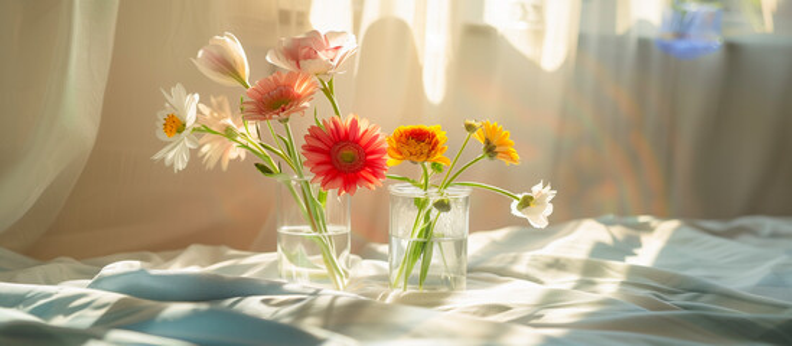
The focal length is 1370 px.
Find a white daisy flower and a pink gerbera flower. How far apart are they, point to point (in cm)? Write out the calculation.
White daisy flower: pixel (176, 127), depth ≈ 124.1 cm
Pink gerbera flower: pixel (346, 154), depth ≈ 123.8 cm
Offset across the image ≈ 15.6 cm
Depth offset = 124.1 - 123.8 = 0.3 cm
Straight-line distance = √(offset across the image² + depth offset²) = √(15.6² + 0.3²) = 15.6 cm
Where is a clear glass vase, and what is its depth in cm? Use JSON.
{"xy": [312, 235], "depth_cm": 131.3}
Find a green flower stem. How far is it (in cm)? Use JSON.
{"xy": [316, 216], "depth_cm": 131.5}
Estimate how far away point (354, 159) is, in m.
1.241
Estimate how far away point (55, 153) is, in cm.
166.7
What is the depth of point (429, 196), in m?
1.287
